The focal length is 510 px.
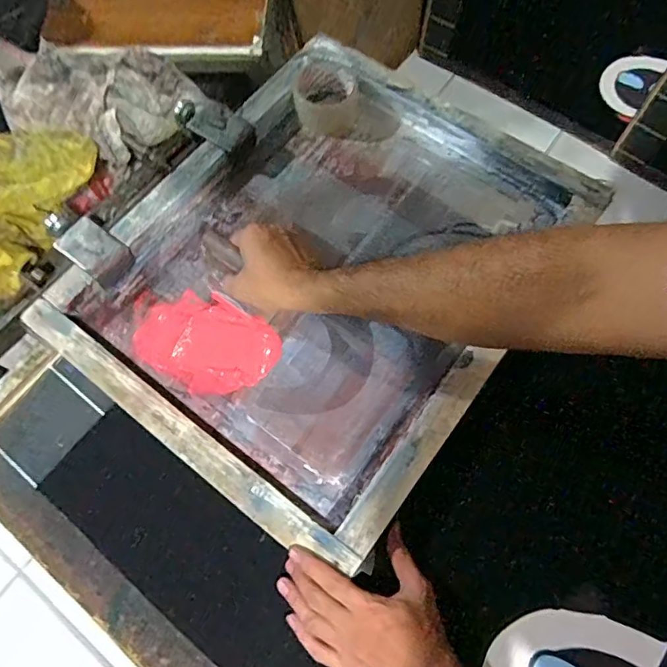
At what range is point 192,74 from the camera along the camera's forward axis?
3.480 ft

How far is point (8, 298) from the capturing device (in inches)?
25.27

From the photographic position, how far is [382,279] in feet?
1.377

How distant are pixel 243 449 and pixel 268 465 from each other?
34 mm

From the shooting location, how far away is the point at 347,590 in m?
0.465

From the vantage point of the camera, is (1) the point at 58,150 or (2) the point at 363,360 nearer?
(2) the point at 363,360

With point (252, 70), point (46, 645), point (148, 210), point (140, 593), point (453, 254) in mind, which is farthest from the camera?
point (46, 645)

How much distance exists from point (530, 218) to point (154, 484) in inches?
22.21

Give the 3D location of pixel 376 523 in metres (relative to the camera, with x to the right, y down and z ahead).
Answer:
(0.041, 0.185, 0.498)

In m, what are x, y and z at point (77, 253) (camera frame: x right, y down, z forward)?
(-0.305, -0.095, 0.610)

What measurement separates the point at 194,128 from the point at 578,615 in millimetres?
718

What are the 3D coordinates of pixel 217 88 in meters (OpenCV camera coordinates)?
(-0.244, -0.516, 1.079)

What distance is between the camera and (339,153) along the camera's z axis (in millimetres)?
707

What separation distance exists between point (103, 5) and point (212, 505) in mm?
1086

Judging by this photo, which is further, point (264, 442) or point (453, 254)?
point (264, 442)

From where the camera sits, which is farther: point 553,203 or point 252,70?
point 252,70

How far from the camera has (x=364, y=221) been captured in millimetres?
665

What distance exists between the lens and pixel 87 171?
0.686m

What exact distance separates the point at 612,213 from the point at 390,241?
127.6 centimetres

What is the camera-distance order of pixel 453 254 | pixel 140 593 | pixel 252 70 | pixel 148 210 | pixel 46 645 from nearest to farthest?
pixel 453 254 → pixel 140 593 → pixel 148 210 → pixel 252 70 → pixel 46 645

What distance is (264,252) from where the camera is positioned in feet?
1.592

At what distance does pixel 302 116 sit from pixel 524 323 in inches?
19.69

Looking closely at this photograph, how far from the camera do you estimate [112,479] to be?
56.2 centimetres
